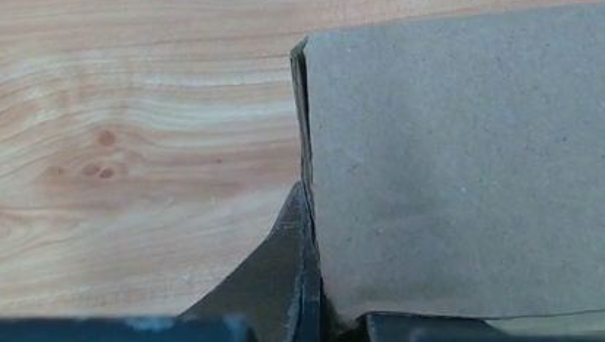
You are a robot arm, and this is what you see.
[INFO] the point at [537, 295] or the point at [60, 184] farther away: the point at [60, 184]
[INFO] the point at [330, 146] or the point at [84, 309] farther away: the point at [84, 309]
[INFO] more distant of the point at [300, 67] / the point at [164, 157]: the point at [164, 157]
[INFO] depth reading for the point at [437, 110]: 9 cm
